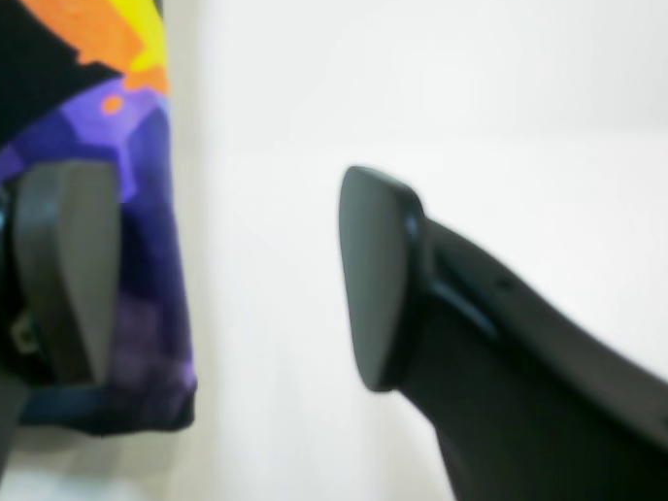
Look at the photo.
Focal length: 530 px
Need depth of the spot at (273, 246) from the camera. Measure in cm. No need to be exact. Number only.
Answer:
19
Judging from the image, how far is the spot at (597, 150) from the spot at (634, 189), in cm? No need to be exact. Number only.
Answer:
2
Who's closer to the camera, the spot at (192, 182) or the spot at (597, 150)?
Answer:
spot at (192, 182)
